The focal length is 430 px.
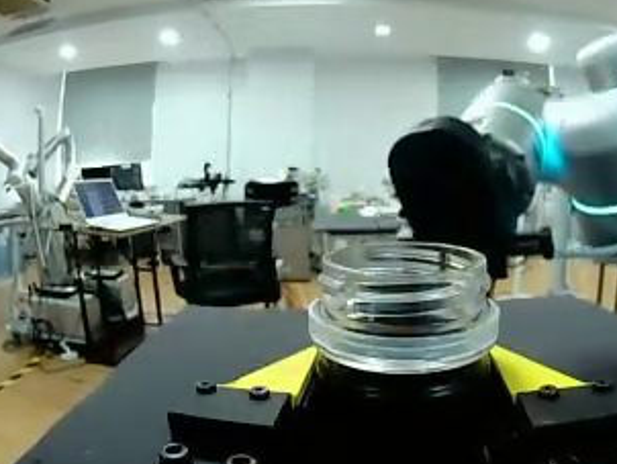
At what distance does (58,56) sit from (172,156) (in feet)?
5.536

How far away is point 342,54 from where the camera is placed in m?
3.960

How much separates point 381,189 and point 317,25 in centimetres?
163.5

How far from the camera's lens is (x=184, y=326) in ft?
2.052

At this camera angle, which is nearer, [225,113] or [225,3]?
[225,3]

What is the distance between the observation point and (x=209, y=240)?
75.56 inches

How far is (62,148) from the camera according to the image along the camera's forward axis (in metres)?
2.646

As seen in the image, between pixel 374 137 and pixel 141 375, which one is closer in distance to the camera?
pixel 141 375

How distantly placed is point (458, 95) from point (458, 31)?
2.311 ft

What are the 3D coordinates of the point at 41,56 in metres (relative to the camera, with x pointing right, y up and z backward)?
(-2.875, 1.658, -3.620)

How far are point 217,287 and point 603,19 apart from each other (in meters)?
3.720

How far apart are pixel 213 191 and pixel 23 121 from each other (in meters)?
2.572

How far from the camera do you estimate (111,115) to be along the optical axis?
4.300 metres

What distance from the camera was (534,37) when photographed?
10.799ft

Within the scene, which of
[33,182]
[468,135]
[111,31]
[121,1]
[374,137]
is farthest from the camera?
[374,137]

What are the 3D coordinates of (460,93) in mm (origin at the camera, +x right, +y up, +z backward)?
(1460, 1351, -3874)

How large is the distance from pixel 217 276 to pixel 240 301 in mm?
177

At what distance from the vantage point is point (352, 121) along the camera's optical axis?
13.220 feet

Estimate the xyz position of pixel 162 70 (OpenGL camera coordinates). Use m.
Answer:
(-1.604, 1.629, -4.183)

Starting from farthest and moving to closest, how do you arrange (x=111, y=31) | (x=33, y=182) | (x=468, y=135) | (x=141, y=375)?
(x=111, y=31), (x=33, y=182), (x=141, y=375), (x=468, y=135)

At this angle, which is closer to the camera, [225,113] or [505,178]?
[505,178]

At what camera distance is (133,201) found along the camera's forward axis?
12.170 feet

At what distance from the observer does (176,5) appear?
2940 millimetres
